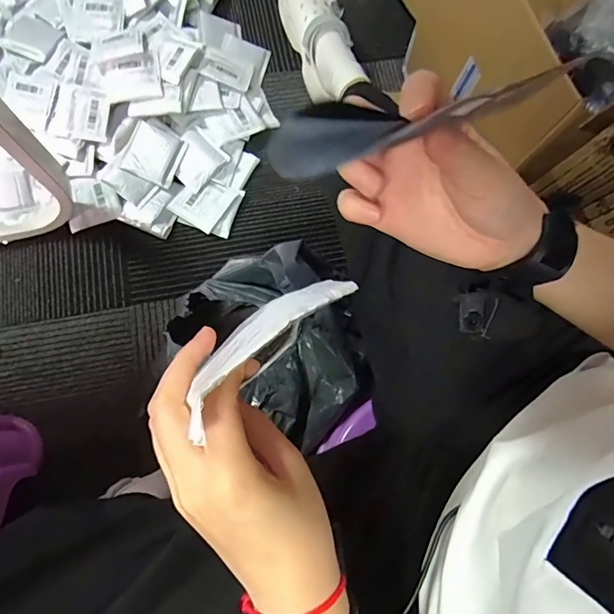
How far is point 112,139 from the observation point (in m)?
0.904

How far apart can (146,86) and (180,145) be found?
0.130 metres

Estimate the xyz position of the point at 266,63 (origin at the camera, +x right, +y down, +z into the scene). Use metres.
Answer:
(-0.092, -0.559, 1.018)

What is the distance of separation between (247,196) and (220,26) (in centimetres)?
43.9

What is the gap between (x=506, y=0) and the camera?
80.9 cm

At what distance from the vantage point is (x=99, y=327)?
2.826 feet

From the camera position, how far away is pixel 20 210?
891 millimetres

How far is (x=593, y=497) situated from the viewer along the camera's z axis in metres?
0.220

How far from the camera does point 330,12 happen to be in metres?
0.893

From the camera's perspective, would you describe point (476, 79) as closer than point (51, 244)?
Yes

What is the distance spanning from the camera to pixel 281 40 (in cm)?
105.7

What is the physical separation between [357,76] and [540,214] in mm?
707

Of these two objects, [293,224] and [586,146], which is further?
[293,224]

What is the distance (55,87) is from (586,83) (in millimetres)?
974

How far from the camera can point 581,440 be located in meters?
0.264

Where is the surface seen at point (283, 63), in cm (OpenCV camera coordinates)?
(-5.6, -57.3, 104.2)

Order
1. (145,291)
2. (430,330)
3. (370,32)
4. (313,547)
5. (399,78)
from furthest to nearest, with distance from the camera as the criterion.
1. (370,32)
2. (399,78)
3. (145,291)
4. (430,330)
5. (313,547)

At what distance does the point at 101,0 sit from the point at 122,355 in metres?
0.768

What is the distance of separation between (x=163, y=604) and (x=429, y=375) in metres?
0.289

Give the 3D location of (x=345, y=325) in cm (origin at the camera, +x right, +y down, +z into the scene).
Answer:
(5.3, 2.6, 61.0)

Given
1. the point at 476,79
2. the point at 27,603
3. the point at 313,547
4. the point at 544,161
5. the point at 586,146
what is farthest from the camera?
the point at 476,79

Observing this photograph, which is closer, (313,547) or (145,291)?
(313,547)

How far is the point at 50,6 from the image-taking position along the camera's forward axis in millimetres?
980
